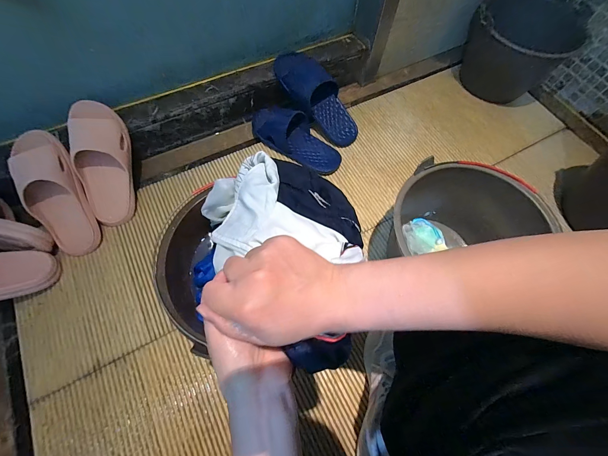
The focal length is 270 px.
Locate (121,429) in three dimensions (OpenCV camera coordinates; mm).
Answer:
(-310, 343, 459)

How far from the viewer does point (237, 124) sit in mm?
740

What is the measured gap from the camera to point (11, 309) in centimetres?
53.6

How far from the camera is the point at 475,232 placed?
1.956ft

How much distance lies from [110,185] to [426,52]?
3.093ft

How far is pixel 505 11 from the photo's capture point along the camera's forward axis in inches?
33.27

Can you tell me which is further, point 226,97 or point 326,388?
point 226,97

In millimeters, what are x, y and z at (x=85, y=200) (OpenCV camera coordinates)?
(-459, -57, 568)

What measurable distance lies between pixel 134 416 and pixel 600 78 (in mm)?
1357

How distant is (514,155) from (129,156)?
967mm

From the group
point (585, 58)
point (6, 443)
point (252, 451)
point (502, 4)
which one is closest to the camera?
point (252, 451)

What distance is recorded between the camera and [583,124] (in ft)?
2.577

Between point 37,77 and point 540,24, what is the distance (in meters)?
1.300

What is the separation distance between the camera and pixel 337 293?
0.204 meters

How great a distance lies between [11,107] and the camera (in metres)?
0.536

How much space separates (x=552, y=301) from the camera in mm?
153

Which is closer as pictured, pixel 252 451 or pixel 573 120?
pixel 252 451

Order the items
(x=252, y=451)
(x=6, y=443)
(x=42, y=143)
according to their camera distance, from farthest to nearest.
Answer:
(x=42, y=143), (x=6, y=443), (x=252, y=451)

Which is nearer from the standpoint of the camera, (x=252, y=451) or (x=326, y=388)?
(x=252, y=451)

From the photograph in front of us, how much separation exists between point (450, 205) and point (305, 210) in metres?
0.390

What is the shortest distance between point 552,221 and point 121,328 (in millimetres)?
804

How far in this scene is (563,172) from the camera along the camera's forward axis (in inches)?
27.54

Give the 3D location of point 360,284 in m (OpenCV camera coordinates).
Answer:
(0.042, 0.042, 0.201)
